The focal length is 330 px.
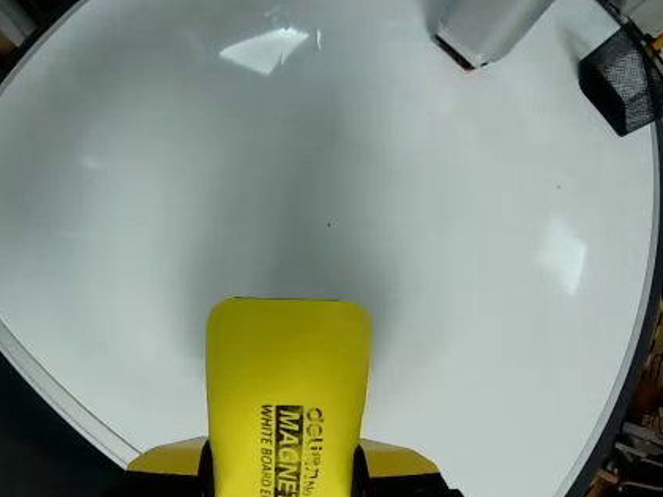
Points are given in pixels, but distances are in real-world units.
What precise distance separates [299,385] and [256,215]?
0.329 feet

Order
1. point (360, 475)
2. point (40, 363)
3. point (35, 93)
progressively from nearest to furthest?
point (360, 475) → point (40, 363) → point (35, 93)

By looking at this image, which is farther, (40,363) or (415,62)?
(415,62)

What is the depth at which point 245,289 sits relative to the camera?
15.8 cm

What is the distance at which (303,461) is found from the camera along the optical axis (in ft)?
0.266

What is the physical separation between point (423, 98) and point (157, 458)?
22.6cm

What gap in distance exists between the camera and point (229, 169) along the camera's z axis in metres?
0.166

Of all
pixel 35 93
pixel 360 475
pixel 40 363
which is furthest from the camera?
pixel 35 93

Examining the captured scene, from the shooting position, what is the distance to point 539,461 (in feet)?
0.551

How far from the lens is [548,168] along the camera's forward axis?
0.668 ft

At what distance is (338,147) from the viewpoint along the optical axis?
178mm

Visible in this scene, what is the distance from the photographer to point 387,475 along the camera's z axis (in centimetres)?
7.2

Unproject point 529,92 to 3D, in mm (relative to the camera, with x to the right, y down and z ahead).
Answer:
(164, -132, 215)

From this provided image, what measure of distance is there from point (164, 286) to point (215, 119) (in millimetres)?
97

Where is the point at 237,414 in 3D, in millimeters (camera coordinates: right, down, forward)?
(-25, 46, 81)

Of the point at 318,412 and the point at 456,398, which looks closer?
the point at 318,412

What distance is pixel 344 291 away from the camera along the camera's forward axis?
16.5 cm

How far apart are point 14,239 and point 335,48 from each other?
24.0 cm

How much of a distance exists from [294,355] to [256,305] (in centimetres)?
1.7

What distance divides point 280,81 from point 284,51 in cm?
2.7

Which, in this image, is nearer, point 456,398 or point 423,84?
point 456,398

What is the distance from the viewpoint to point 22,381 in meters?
0.125

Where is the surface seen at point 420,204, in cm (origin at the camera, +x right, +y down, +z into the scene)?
(4.9, -2.5, 17.9)
